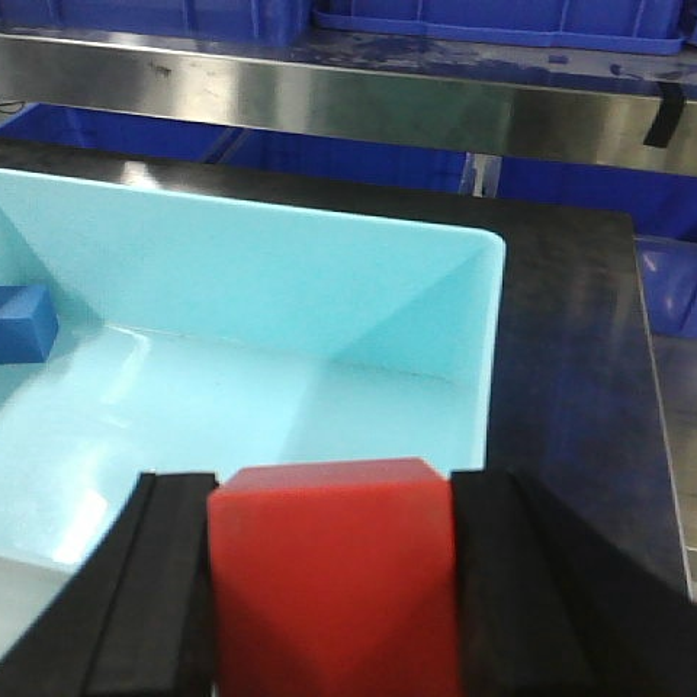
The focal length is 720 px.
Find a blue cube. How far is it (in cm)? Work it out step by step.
Pixel: (18, 323)
Opposite edges: (11, 287), (16, 363)
Size in the image = √((16 - 11)² + (363 - 287)²) = 76 px
Actual size ≈ 4.6 cm
Distance from the camera = focal length · actual size / size in the image = 720 · 4.6 / 76 = 43.6 cm
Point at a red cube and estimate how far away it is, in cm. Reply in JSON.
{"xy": [333, 574], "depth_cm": 9.4}
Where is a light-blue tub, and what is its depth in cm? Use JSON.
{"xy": [488, 325], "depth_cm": 31.7}
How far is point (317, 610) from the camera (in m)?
0.094
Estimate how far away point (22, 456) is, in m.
0.381
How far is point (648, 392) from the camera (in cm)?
43.3
